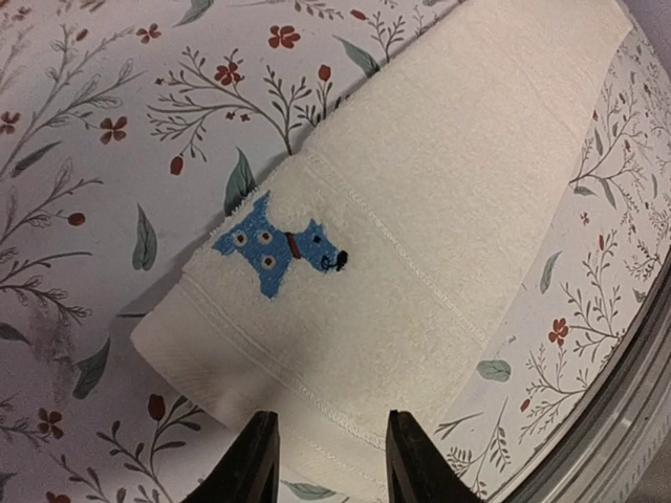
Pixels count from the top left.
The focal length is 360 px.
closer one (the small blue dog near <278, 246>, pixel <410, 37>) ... The small blue dog near <278, 246>
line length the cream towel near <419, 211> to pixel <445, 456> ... 125 mm
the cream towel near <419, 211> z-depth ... 165 mm
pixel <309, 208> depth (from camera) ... 151 mm
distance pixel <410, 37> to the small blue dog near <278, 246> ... 142 mm
